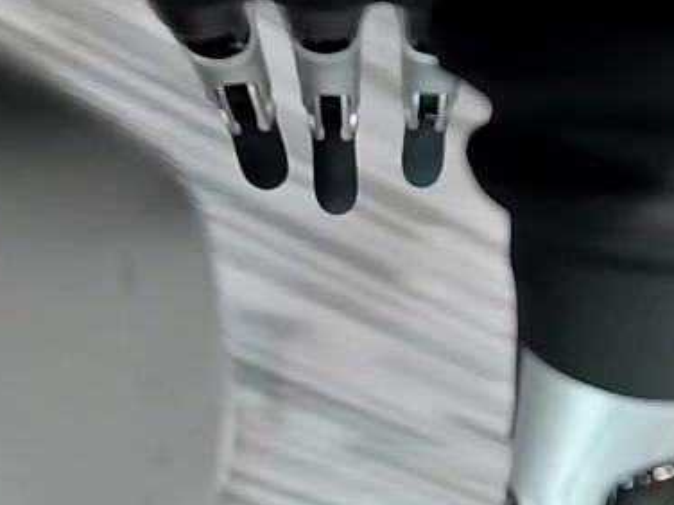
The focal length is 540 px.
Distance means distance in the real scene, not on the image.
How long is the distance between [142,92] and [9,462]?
532 mm

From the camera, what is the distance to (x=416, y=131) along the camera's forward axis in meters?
0.171

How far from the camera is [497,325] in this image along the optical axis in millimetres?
632

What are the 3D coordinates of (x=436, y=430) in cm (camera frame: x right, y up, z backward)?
(11.3, -20.2, -59.1)

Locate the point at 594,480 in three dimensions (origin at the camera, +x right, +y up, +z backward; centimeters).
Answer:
(3.5, -3.1, -6.8)

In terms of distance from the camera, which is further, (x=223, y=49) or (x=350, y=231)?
(x=350, y=231)

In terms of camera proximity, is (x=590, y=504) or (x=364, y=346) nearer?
(x=590, y=504)

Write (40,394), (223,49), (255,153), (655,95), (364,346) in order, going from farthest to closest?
(364,346) → (255,153) → (223,49) → (40,394) → (655,95)

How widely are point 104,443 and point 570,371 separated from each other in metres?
0.103

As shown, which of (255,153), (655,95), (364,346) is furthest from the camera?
(364,346)

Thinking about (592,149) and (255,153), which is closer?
(592,149)

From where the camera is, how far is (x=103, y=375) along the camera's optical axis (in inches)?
4.92

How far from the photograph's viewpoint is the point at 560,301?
0.210 feet

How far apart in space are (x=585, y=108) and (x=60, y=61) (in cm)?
60.4

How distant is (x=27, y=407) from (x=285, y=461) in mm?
475

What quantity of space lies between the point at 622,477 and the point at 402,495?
55.5 centimetres

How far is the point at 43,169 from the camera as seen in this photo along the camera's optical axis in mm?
123

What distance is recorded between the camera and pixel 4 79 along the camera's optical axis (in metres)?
0.127

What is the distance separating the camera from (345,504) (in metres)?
0.552

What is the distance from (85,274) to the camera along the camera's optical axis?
0.125m

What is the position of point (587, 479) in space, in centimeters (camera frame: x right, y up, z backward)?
(3.4, -3.1, -6.8)

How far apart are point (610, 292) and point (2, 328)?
0.104m

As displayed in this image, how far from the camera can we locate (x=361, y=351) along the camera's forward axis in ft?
1.915
